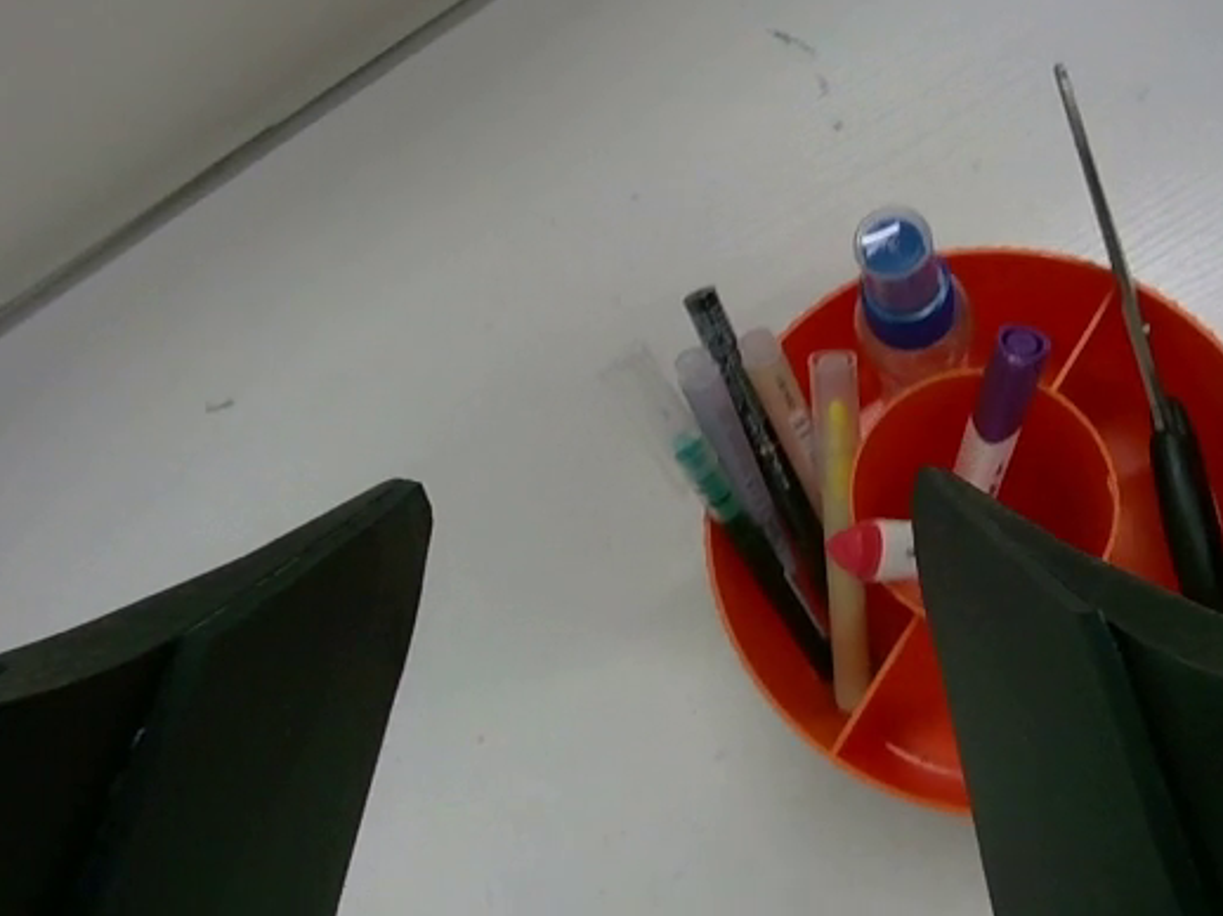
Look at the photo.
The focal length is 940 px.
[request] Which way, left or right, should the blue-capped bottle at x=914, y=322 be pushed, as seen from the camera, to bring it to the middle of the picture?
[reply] left
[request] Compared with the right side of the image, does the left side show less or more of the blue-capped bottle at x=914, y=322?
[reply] less
